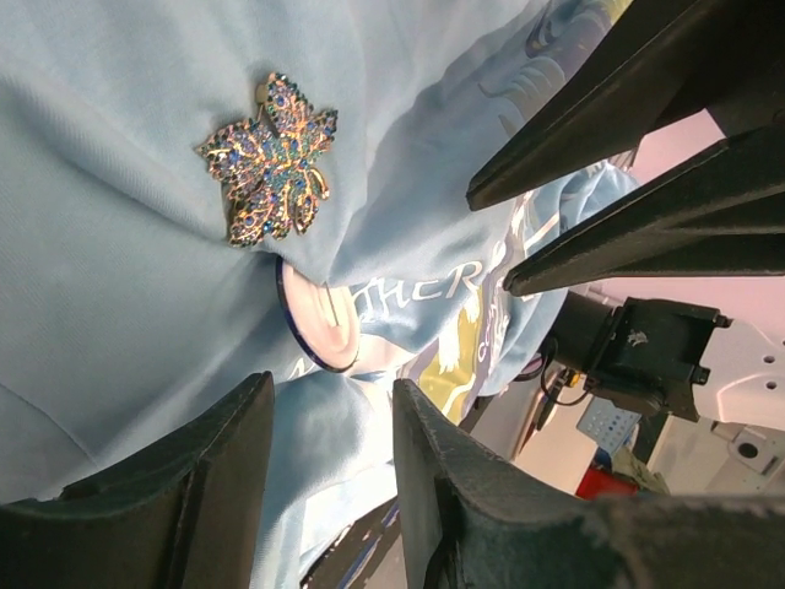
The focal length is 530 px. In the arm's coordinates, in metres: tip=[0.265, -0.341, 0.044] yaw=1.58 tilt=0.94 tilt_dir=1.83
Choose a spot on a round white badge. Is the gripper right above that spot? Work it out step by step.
Round white badge: at (323, 322)
Going straight down, the gripper lands at: (256, 341)
Error right in the picture: about 0.012 m
Error up in the picture: about 0.009 m
Picture right, in the arm's axes = (cos(yaw), sin(yaw)) = (cos(1.58), sin(1.58)) = (-0.009, 1.000)
Picture up, in the arm's axes = (-sin(yaw), cos(yaw)) = (-1.000, -0.009)
Move = error right * picture right + error up * picture up = 0.012 * (-0.009, 1.000) + 0.009 * (-1.000, -0.009) = (-0.009, 0.012) m
Goal = tip + move = (0.265, -0.341) + (-0.009, 0.012) = (0.256, -0.329) m
Distance to move = sqrt((-0.009)^2 + 0.012^2) = 0.015 m
Lined up (within 0.02 m)? 0.015 < 0.02, so yes
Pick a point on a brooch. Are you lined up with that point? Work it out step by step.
Brooch: at (270, 158)
Going straight down, the gripper lands at: (256, 341)
Error right in the picture: about 0.008 m
Error up in the picture: about 0.057 m
Picture right, in the arm's axes = (cos(yaw), sin(yaw)) = (cos(1.58), sin(1.58)) = (-0.009, 1.000)
Picture up, in the arm's axes = (-sin(yaw), cos(yaw)) = (-1.000, -0.009)
Move = error right * picture right + error up * picture up = 0.008 * (-0.009, 1.000) + 0.057 * (-1.000, -0.009) = (-0.057, 0.007) m
Goal = tip + move = (0.265, -0.341) + (-0.057, 0.007) = (0.208, -0.334) m
Distance to move = sqrt((-0.057)^2 + 0.007^2) = 0.057 m
Lined up (within 0.02 m)? 0.057 >= 0.02, so no
